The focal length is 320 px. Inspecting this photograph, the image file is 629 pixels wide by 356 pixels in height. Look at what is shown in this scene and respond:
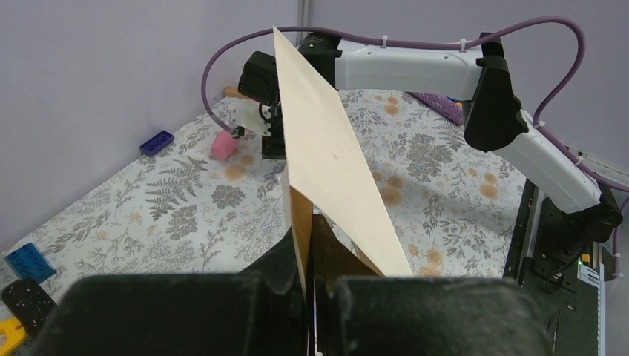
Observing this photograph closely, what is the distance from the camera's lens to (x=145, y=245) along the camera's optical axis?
1.728 ft

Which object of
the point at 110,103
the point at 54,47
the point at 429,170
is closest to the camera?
the point at 54,47

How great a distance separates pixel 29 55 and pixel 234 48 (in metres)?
0.412

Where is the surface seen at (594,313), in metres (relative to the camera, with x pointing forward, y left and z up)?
(0.518, -0.457, -0.217)

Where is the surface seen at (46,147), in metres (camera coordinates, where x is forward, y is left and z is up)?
(0.484, 0.414, 0.053)

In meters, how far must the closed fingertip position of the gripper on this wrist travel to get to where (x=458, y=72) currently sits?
0.338

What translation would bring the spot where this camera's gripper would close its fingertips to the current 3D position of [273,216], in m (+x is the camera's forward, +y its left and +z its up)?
(0.436, 0.076, -0.045)

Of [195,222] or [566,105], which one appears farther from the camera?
[566,105]

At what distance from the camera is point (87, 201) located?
569 mm

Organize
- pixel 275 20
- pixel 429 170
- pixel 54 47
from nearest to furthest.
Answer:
pixel 54 47 < pixel 429 170 < pixel 275 20

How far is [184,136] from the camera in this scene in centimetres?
69.1

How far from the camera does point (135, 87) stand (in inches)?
22.48

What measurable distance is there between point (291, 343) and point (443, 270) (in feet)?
1.803

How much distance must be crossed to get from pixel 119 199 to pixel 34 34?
0.919ft

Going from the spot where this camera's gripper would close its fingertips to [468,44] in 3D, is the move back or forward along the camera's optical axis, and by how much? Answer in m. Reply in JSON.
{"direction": "forward", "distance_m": 0.245}

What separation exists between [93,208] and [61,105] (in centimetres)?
18.4

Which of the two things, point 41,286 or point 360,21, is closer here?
point 41,286

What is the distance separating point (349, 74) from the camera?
1.392 ft

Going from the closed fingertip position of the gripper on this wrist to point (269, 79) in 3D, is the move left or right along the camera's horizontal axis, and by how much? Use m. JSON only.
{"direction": "left", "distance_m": 0.066}

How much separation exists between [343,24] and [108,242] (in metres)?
0.779

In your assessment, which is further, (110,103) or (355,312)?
(110,103)

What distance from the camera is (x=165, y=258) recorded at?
51.5 centimetres

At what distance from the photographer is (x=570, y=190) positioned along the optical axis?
47.8 cm

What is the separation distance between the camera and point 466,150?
745 millimetres

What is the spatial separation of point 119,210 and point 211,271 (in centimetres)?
21.3

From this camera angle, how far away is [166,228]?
0.550m

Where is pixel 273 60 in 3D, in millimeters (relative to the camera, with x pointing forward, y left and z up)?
(474, 64, 180)
